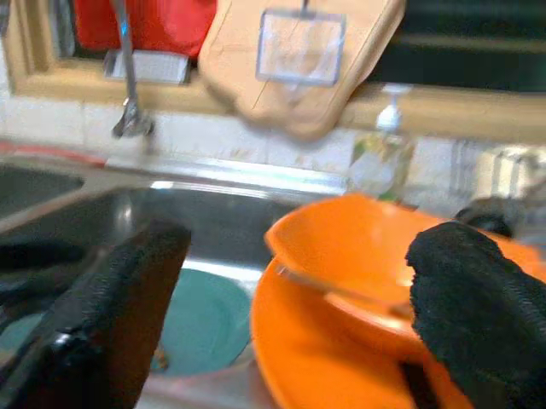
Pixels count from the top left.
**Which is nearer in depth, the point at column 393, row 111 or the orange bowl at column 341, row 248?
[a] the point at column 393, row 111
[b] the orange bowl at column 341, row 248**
[b] the orange bowl at column 341, row 248

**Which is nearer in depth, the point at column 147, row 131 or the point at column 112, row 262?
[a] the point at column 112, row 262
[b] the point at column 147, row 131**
[a] the point at column 112, row 262

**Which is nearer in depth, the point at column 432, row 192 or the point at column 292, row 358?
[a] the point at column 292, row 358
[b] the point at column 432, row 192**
[a] the point at column 292, row 358

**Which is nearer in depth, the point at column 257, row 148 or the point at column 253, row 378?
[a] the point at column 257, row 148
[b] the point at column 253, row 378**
[b] the point at column 253, row 378

